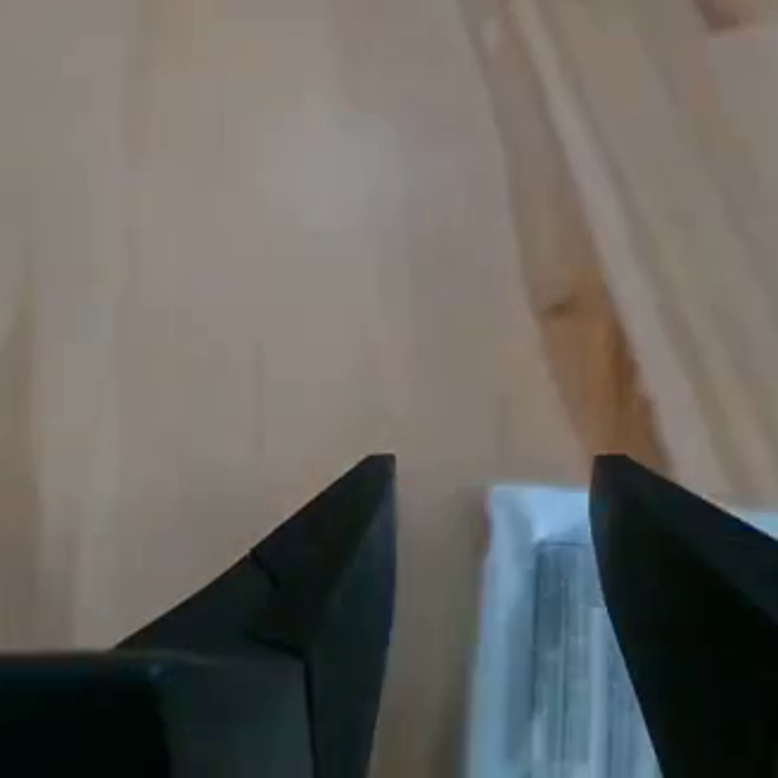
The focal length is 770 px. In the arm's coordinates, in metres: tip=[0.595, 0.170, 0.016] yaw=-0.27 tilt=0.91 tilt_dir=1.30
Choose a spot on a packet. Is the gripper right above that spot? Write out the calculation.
Packet: pixel (541, 613)
Going straight down, the gripper lands at: (501, 508)
Error right in the image ≈ 0.005 m
Error up in the image ≈ -0.016 m
Image right, in the arm's axes = (cos(yaw), sin(yaw)) = (cos(-0.27), sin(-0.27)) = (0.964, -0.267)
Image up, in the arm's axes = (-sin(yaw), cos(yaw)) = (0.267, 0.964)
Move = error right × image right + error up × image up = 0.005 × (0.964, -0.267) + (-0.016) × (0.267, 0.964) = (0.001, -0.017) m
Target = tip + move = (0.595, 0.170) + (0.001, -0.017) = (0.596, 0.153) m
Distance to move = √(0.001² + (-0.017)²) = 0.017 m
Lined up (within 0.02 m)? 0.017 < 0.02, so yes
